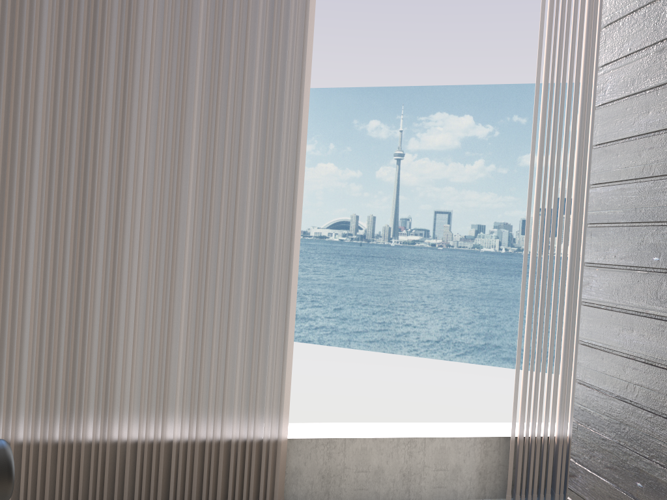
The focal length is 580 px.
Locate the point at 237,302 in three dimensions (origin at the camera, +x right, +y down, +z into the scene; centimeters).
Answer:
(-35, 19, 212)

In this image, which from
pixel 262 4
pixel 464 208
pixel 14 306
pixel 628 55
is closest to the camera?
pixel 628 55

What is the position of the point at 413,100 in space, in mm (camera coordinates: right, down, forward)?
(4349, -8148, 31485)

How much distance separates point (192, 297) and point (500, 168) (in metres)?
29.8

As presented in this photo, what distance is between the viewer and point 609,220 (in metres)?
1.76

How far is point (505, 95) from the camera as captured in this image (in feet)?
98.4

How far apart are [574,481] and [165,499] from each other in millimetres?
1404

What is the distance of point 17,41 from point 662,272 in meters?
2.11

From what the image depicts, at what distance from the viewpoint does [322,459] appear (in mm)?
2257

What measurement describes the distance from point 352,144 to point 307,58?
30.8m

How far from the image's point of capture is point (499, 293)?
30.0 metres

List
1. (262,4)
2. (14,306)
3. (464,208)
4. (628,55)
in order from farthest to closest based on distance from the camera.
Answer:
1. (464,208)
2. (262,4)
3. (14,306)
4. (628,55)

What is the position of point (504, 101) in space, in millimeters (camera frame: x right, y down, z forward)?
(8880, -7696, 30000)

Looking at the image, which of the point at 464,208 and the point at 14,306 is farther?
the point at 464,208

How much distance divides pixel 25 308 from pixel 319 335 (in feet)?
103

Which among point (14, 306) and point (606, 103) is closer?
point (606, 103)

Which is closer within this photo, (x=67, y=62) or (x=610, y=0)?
(x=610, y=0)

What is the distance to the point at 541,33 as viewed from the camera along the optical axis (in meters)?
2.31

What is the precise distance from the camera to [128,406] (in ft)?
6.73

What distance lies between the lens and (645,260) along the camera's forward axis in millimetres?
1605

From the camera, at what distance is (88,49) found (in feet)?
6.49

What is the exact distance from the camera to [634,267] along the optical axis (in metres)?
1.65

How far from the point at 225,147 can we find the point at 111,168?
0.40 meters
